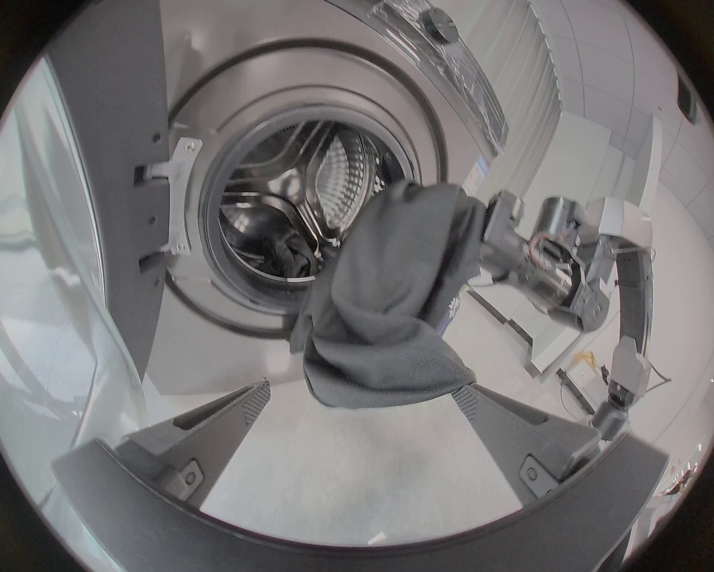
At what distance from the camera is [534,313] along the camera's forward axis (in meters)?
1.777

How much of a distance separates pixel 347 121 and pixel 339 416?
642 mm

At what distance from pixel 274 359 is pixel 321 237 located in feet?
1.235

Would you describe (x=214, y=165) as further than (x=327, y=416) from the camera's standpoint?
No

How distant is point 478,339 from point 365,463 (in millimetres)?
1331

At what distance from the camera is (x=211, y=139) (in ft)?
0.427

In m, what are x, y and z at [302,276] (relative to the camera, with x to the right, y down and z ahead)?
(-0.123, -0.021, 0.428)

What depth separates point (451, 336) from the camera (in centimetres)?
119.1

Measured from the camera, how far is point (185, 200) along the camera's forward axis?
150mm

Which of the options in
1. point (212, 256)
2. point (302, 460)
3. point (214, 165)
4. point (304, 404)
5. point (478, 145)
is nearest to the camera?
point (214, 165)

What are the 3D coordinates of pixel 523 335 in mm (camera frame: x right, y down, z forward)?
(2062, 618, 1889)

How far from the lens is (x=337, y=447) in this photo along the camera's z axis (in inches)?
16.08

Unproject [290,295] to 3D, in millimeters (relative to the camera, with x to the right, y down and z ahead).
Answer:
(-123, 18, 348)

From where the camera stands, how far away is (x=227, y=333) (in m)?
0.274

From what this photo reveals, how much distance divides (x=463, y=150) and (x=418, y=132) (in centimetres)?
10.8

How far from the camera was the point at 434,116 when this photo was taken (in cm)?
20.7

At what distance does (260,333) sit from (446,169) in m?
0.434

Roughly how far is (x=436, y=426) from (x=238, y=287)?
0.752 m

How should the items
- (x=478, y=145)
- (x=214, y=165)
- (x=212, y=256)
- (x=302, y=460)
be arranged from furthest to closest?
(x=302, y=460) > (x=478, y=145) > (x=212, y=256) > (x=214, y=165)

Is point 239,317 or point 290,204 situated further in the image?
point 290,204

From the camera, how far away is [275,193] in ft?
1.453

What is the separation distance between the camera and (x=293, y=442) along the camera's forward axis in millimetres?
378

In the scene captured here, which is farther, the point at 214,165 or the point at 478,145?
the point at 478,145
